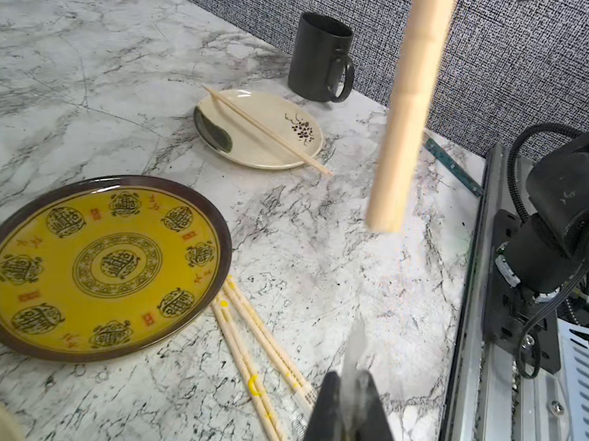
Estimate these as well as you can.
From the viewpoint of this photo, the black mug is 481 mm away.
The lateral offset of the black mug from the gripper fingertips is 30 mm left.
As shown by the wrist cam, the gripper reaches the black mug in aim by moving up.
